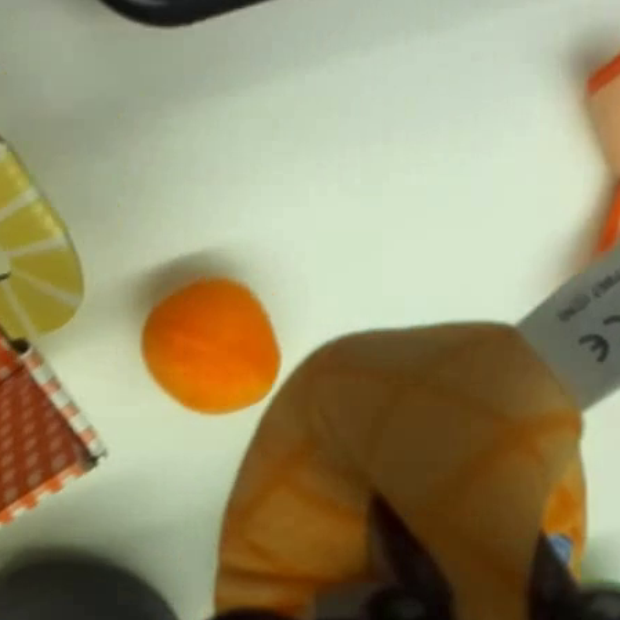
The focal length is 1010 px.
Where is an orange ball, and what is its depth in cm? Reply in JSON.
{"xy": [213, 345], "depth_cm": 39.7}
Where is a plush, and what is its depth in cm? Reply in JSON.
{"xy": [443, 425], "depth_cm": 15.7}
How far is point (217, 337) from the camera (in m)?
0.398
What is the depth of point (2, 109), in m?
0.399
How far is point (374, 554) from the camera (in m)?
0.154
